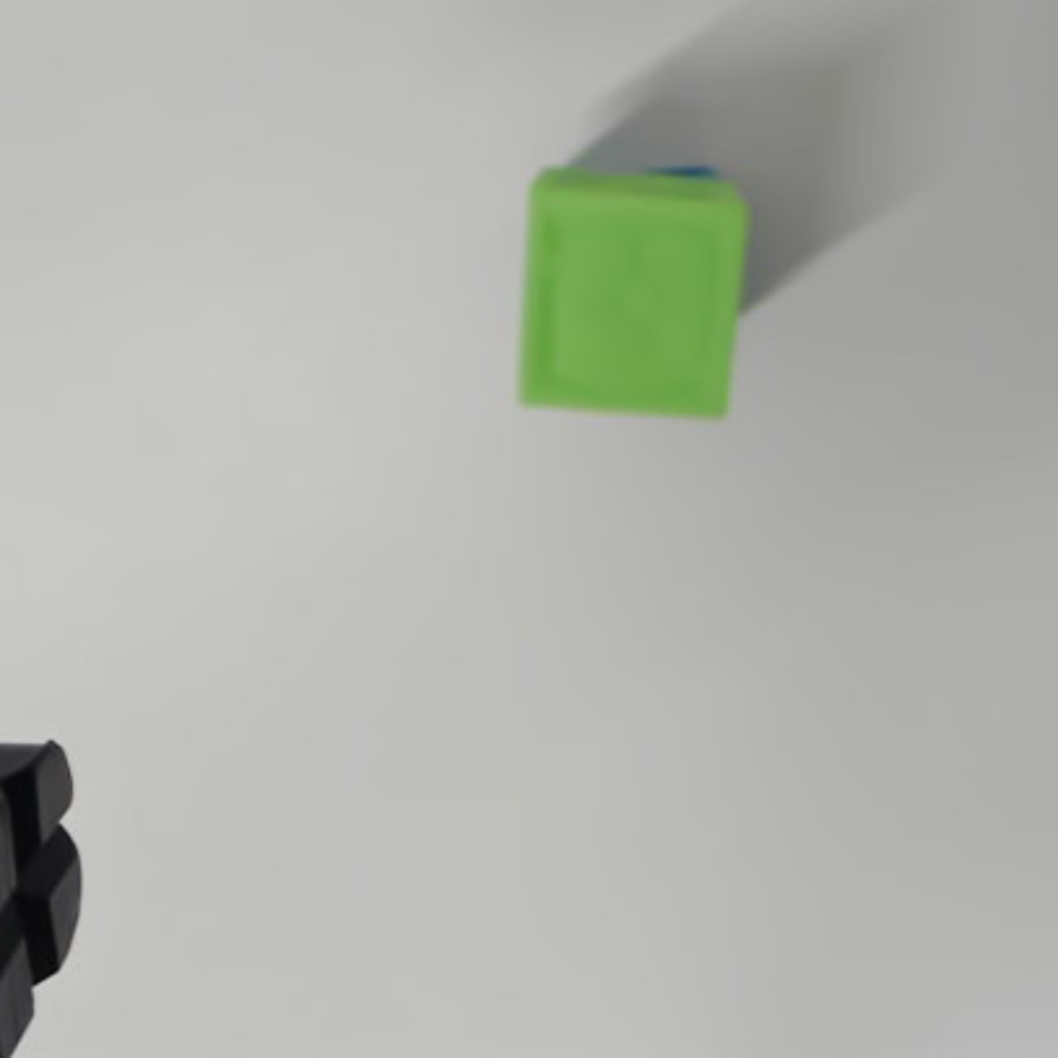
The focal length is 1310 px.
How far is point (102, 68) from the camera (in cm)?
40.8
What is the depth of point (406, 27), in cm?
40.4
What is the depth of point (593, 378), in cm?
33.2
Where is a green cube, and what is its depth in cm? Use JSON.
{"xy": [635, 253], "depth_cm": 32.3}
